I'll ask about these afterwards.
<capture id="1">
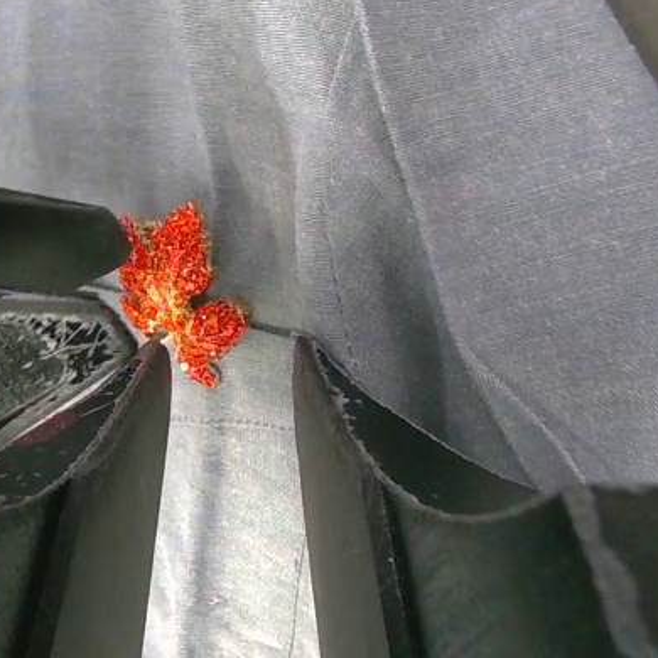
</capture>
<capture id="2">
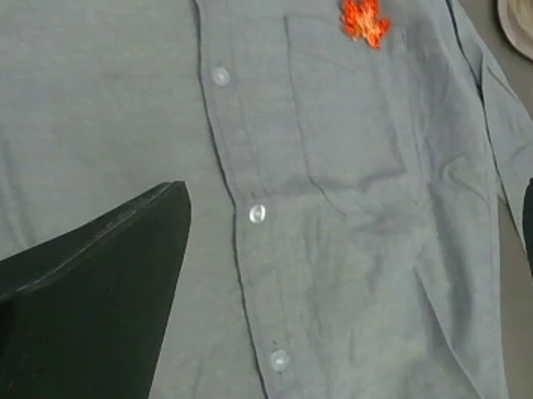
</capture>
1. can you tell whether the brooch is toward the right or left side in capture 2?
right
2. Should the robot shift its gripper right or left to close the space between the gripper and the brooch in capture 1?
left
